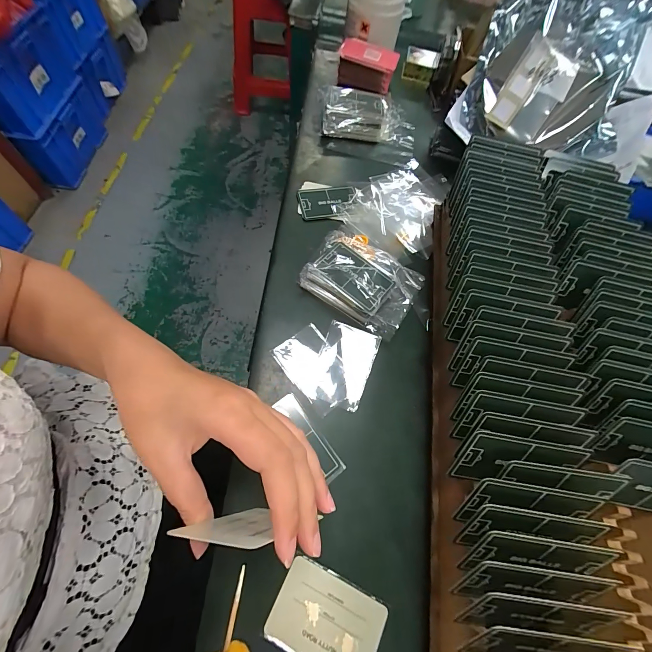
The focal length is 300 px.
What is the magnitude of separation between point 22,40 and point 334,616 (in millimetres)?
1778

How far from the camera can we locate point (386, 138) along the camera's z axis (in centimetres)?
48.1

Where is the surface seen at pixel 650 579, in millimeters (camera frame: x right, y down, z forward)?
(243, 190, 228)

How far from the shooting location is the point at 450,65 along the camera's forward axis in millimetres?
533

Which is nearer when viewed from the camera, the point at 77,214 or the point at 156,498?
the point at 156,498

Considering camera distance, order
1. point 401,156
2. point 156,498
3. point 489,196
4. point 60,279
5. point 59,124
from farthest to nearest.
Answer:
point 59,124 > point 401,156 > point 156,498 > point 489,196 > point 60,279

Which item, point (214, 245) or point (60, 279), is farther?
point (214, 245)

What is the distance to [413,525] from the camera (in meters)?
0.267

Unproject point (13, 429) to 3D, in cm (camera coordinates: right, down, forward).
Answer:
(-20.1, 6.6, 19.6)

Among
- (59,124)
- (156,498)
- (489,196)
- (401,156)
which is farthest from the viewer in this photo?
(59,124)

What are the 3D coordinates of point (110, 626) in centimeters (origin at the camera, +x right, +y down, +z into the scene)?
(-20.7, 28.9, 29.3)

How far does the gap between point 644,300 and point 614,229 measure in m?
0.080

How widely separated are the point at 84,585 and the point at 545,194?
579 millimetres

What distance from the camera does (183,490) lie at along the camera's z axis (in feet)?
0.574

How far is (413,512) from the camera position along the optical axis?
0.894 ft

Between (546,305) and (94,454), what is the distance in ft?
1.470

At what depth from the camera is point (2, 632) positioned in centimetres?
18.0

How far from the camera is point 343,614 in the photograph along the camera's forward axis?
24.0cm

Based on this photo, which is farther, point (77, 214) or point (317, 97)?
point (77, 214)

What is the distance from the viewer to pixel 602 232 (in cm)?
29.9

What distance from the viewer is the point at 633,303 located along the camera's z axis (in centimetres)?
27.0

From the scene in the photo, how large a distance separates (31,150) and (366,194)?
145.4cm

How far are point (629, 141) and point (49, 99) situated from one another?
1.764 metres
